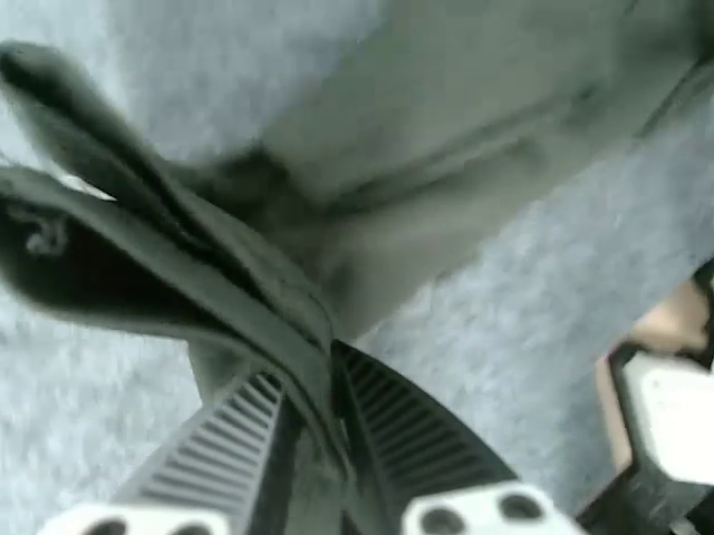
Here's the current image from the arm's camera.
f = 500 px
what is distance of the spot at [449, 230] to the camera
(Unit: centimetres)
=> 21.2 centimetres
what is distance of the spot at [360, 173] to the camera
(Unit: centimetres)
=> 20.6 centimetres
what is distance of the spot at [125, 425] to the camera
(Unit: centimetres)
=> 25.0 centimetres
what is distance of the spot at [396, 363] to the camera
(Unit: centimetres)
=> 24.3 centimetres
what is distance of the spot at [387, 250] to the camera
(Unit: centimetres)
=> 21.3 centimetres
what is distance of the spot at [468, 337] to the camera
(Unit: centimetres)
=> 24.0 centimetres
